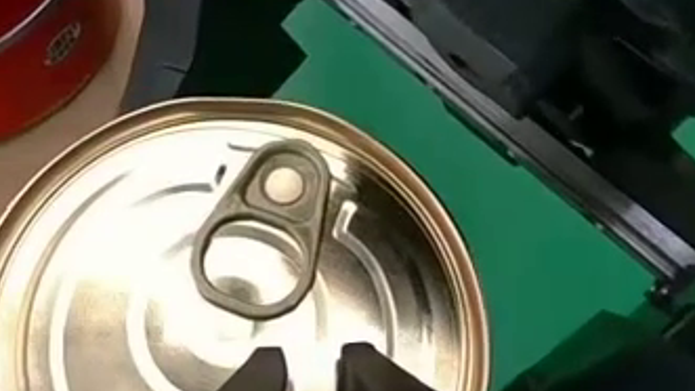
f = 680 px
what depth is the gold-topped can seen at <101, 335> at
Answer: 10.2 cm
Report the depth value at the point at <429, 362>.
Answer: 11.0 cm
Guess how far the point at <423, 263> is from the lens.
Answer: 11.5 cm
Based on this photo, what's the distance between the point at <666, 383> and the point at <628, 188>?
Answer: 3.0 cm
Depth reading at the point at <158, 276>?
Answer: 10.8 cm
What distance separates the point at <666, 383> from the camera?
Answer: 10.2 cm
